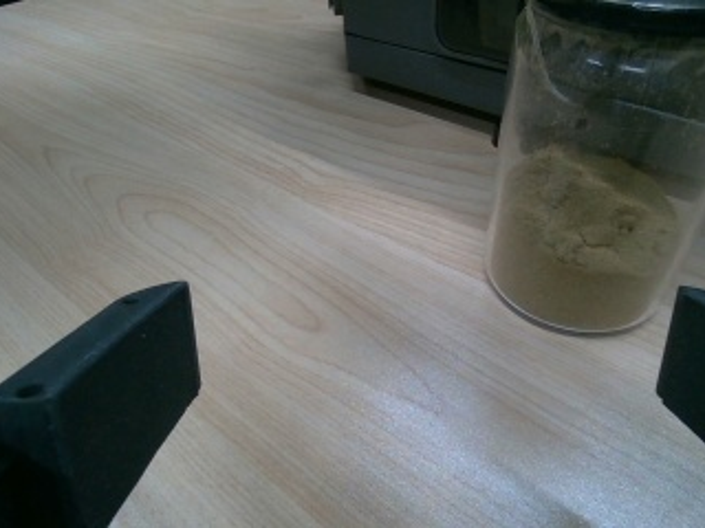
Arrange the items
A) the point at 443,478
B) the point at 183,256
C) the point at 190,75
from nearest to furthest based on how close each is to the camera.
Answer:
1. the point at 443,478
2. the point at 183,256
3. the point at 190,75

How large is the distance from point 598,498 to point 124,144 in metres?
0.350

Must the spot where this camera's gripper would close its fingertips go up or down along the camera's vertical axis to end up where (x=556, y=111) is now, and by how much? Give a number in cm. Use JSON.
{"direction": "up", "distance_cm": 5.3}

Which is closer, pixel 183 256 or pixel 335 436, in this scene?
pixel 335 436

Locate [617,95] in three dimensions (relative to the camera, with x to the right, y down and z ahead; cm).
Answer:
(7.4, -4.7, 12.8)

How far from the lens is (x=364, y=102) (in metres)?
0.378

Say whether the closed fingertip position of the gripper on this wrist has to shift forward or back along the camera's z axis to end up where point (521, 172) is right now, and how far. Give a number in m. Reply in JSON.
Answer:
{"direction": "forward", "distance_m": 0.054}

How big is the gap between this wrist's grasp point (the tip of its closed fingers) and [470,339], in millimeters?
95

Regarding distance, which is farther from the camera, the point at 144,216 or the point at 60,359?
the point at 144,216

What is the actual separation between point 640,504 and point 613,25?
14.2 centimetres

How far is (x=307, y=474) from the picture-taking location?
0.160 meters

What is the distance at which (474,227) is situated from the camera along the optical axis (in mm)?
252

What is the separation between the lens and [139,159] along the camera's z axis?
0.328 m

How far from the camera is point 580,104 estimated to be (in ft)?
0.445

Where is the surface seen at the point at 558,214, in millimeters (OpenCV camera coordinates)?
(71, -17, 161)

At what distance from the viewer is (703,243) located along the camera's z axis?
0.758ft

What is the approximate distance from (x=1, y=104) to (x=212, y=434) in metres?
0.389

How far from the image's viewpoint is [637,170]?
0.139 meters

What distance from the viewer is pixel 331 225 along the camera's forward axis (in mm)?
260

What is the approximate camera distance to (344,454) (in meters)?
0.164

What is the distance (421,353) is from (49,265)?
193 mm

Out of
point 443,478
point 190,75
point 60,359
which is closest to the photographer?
point 60,359

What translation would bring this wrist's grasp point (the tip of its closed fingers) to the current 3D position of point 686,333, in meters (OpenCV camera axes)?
(0.047, 0.007, -0.025)

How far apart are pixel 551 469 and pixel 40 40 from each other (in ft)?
2.088

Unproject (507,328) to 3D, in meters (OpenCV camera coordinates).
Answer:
(0.066, 0.028, 0.200)

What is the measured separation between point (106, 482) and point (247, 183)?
0.800ft
